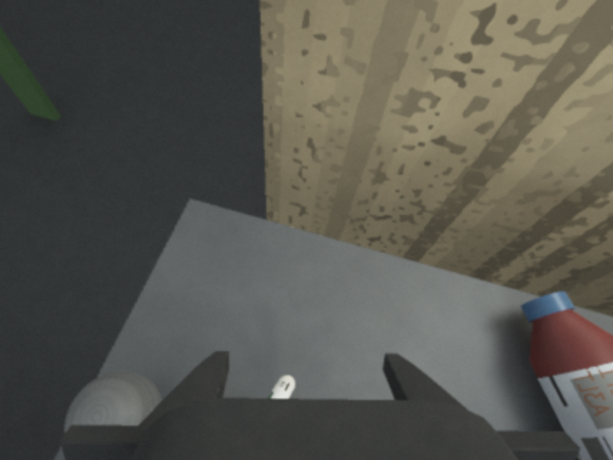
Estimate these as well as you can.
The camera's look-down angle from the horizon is 59°.
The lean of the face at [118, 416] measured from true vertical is 67°.
